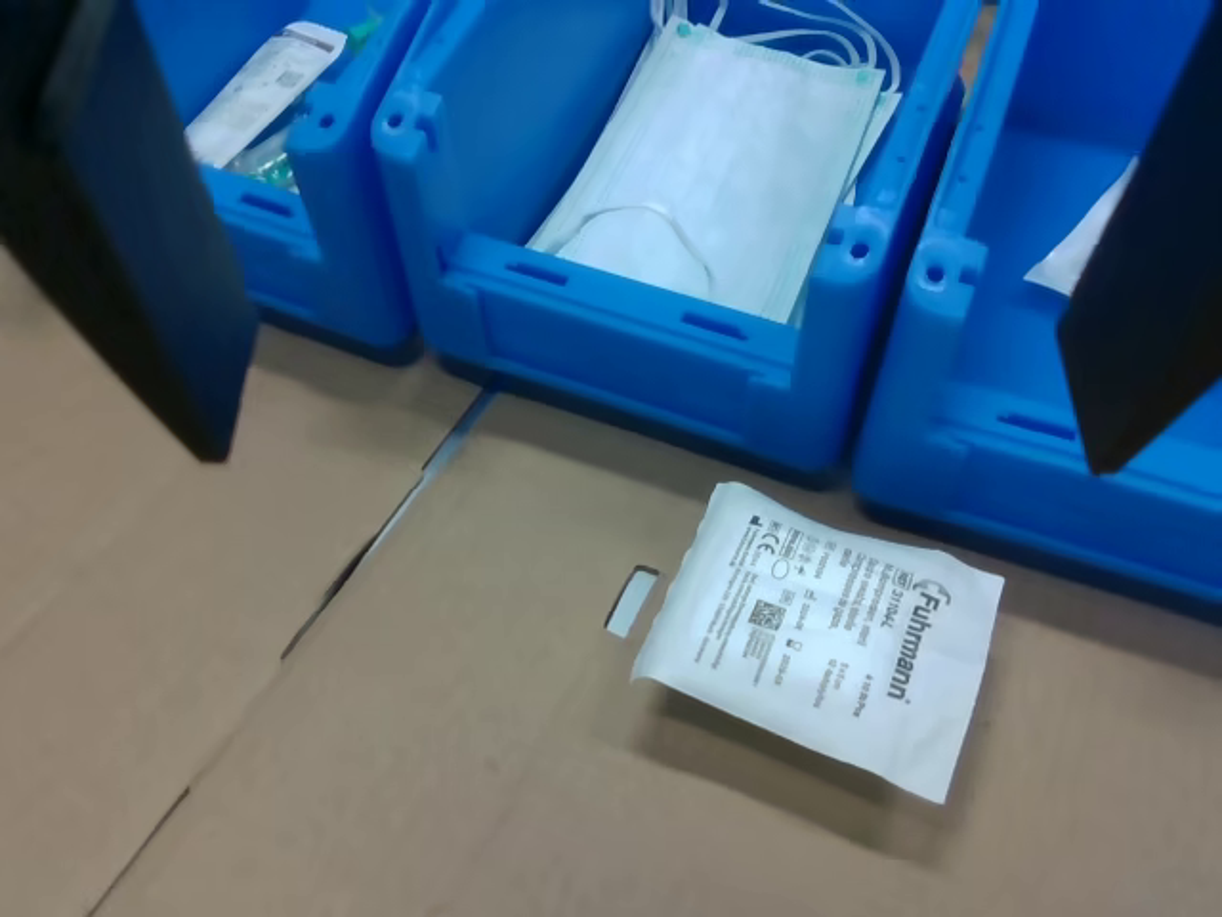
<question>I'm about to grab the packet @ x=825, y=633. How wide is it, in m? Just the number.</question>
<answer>0.085</answer>
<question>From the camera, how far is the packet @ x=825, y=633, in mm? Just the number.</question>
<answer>315</answer>
